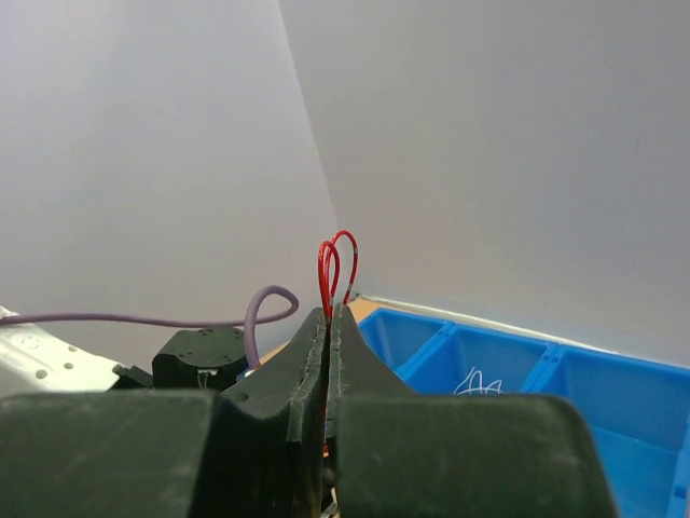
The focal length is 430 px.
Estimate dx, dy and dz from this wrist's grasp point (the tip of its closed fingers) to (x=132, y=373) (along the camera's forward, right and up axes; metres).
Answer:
(0.213, -0.179, -0.077)

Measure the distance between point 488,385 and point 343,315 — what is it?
56.6 cm

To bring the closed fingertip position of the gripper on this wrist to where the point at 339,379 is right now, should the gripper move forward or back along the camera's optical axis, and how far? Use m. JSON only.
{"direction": "back", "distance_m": 0.065}

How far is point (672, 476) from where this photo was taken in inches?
17.95

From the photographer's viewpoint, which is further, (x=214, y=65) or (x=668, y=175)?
(x=214, y=65)

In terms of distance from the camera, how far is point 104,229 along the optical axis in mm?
734

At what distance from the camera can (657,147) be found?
1.740 feet

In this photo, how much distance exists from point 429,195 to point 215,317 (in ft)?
1.643

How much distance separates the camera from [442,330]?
631 millimetres

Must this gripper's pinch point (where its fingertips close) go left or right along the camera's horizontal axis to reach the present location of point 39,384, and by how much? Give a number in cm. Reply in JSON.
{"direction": "left", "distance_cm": 22.5}

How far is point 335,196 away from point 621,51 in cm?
64.3

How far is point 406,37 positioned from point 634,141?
395 mm

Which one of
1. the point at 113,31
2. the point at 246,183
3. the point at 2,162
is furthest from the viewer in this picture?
the point at 246,183

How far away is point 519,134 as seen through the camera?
2.133 feet

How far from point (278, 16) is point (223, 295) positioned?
611 mm

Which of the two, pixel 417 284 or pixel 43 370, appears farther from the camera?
pixel 417 284

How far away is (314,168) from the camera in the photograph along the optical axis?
101.1 centimetres

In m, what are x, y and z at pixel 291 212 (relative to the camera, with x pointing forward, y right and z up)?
(0.981, -0.128, 0.115)

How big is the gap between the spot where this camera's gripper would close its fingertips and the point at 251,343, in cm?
18.7

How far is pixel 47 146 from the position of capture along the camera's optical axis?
2.198 feet

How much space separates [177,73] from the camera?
31.07 inches

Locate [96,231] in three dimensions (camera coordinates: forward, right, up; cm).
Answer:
(72.7, -43.1, 5.2)

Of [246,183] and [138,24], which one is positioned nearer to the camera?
[138,24]

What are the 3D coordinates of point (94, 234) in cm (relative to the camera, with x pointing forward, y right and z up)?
(72.5, -43.4, 4.7)

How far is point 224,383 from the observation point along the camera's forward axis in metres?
0.299

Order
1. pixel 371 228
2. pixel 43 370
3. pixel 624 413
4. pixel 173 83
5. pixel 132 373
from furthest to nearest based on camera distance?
pixel 371 228, pixel 173 83, pixel 624 413, pixel 132 373, pixel 43 370

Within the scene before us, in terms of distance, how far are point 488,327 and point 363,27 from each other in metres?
0.609
